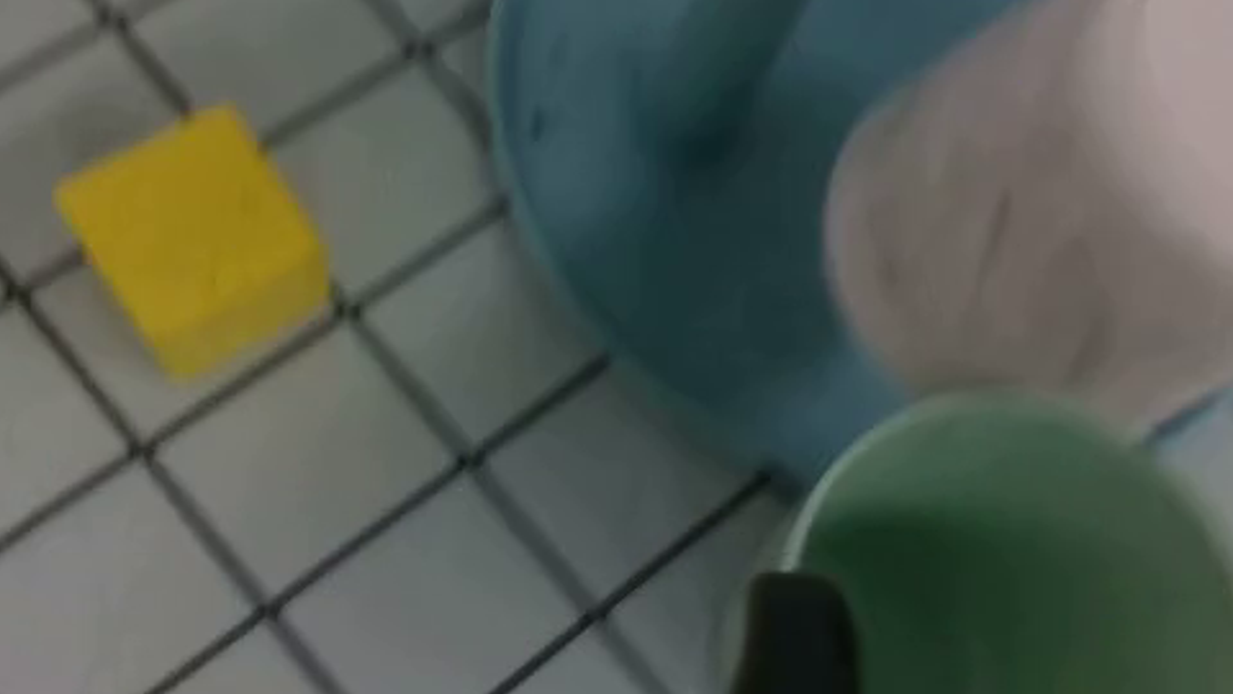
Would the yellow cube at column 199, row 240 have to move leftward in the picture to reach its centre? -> No
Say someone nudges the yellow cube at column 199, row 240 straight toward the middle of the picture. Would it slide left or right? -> Right
